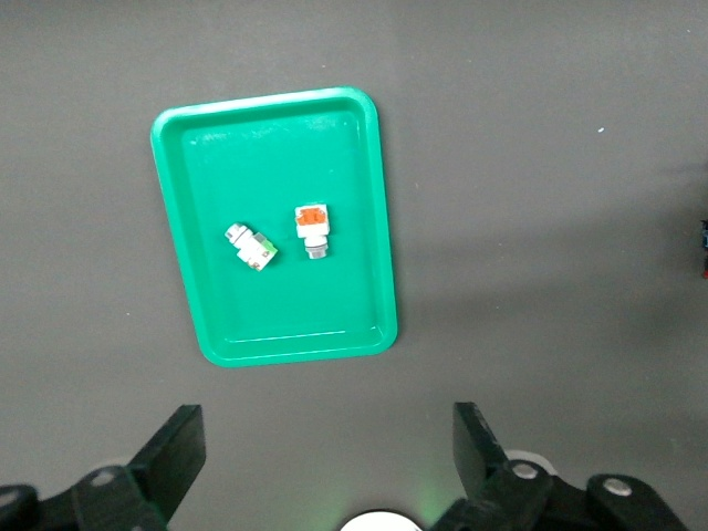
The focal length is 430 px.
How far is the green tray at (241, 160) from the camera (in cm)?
53.2
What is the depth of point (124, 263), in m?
0.565
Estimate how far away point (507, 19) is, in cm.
47.5
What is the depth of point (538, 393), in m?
0.610
